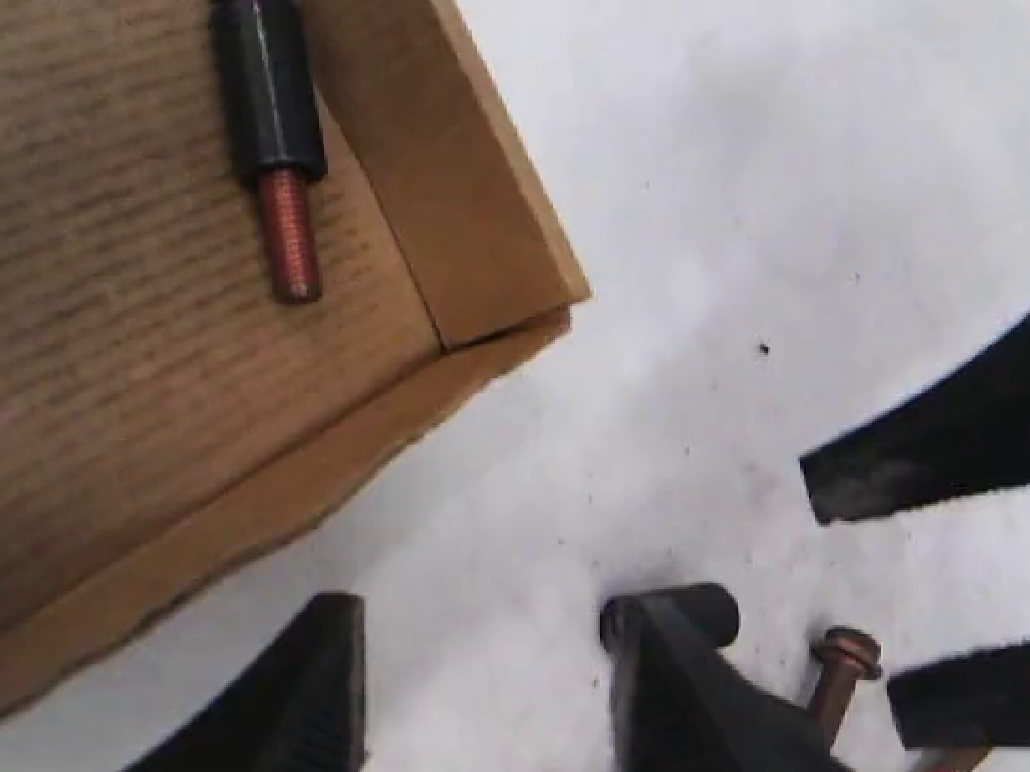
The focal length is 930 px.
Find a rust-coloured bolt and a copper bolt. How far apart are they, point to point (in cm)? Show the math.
Rust-coloured bolt: at (849, 652), depth ≈ 26.8 cm
Copper bolt: at (283, 187), depth ≈ 17.6 cm
Offset across the image ≈ 18.1 cm
Depth offset = 26.8 - 17.6 = 9.2 cm
Distance = sqrt(offset across the image^2 + depth offset^2) = sqrt(18.1^2 + 9.2^2) = 20.3 cm
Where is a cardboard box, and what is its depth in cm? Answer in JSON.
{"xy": [112, 419], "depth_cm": 15.9}
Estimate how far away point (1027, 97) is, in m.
0.442
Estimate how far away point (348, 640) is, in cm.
10.2
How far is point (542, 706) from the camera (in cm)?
21.1
